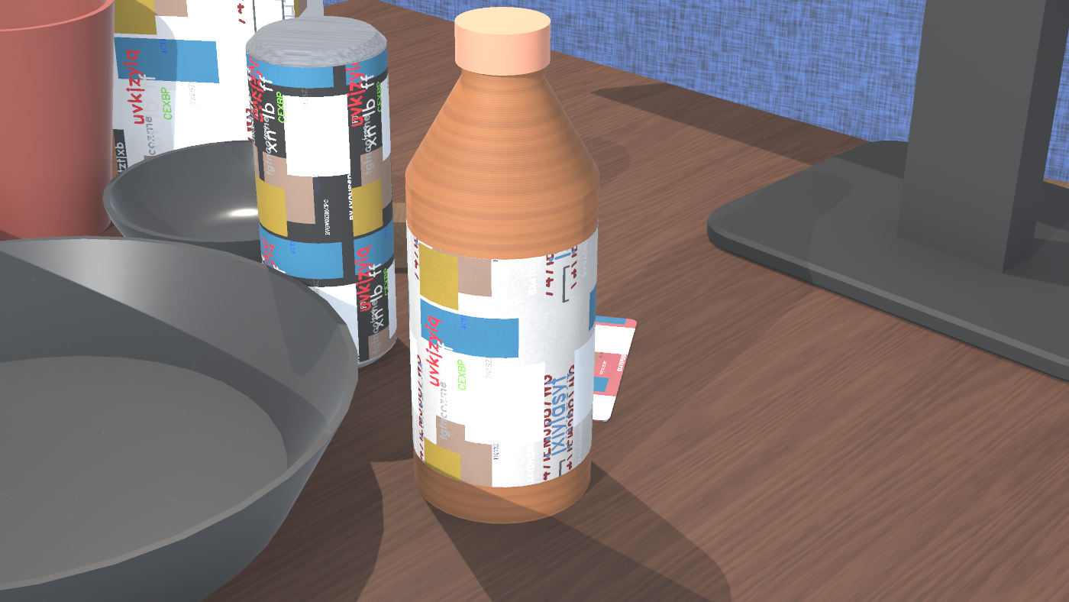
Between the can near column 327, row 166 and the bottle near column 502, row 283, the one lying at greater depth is the can.
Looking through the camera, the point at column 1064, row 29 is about 655 millimeters away.
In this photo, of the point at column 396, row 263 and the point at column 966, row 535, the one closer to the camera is the point at column 966, row 535.
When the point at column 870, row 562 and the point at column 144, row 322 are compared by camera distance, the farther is the point at column 144, row 322.
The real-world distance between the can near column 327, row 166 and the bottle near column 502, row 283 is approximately 122 millimeters.
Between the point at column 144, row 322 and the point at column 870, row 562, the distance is 301 millimeters.
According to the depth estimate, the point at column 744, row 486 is 553 millimeters from the camera.
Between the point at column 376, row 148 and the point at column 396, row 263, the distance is 128 millimeters.
